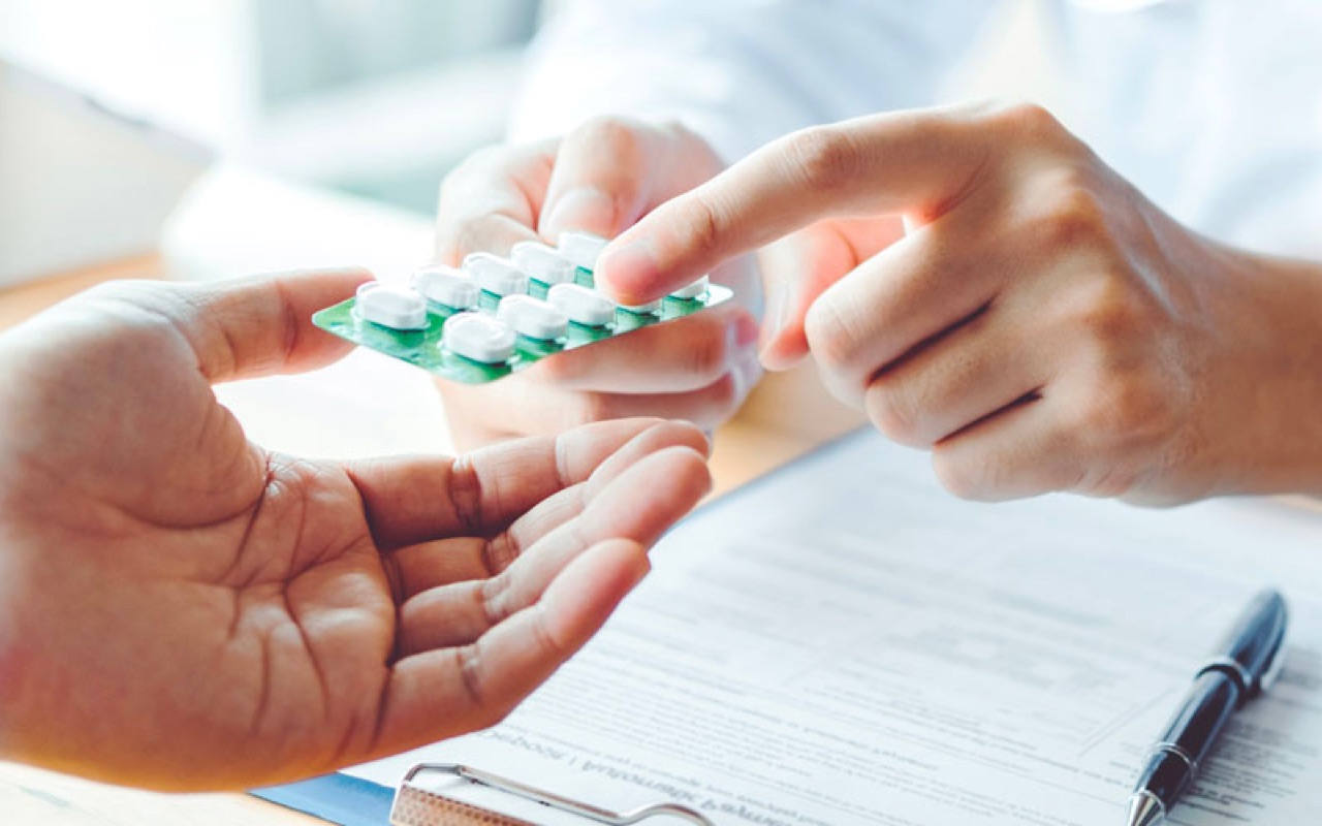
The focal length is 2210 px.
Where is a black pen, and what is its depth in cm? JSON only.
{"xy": [1212, 707], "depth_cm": 60.7}
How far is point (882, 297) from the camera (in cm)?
61.2
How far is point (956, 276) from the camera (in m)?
0.61
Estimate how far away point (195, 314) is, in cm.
56.5
